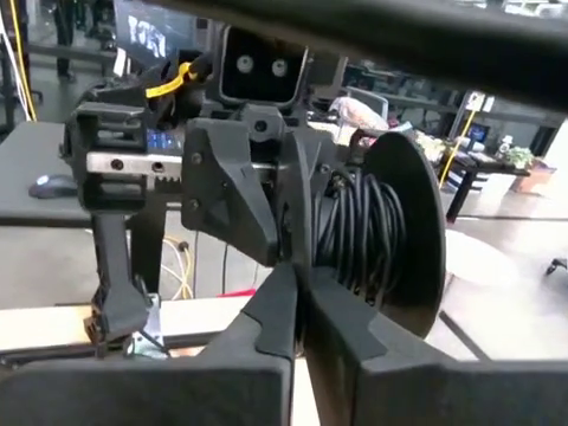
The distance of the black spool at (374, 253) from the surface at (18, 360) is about 0.70 m.
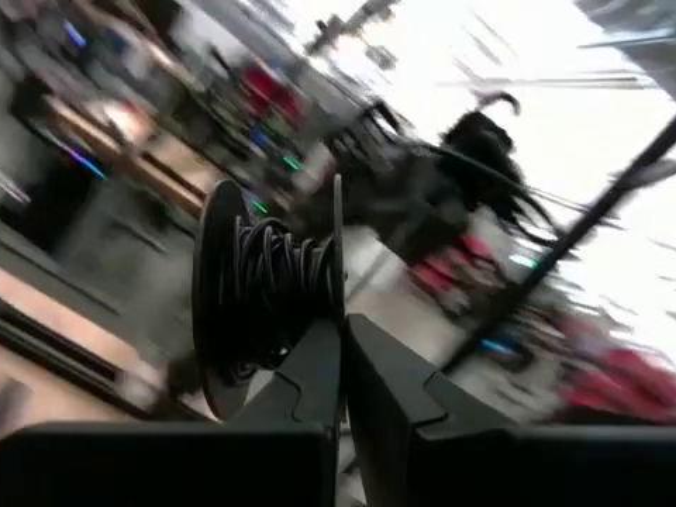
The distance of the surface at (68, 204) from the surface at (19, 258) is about 0.34 m.
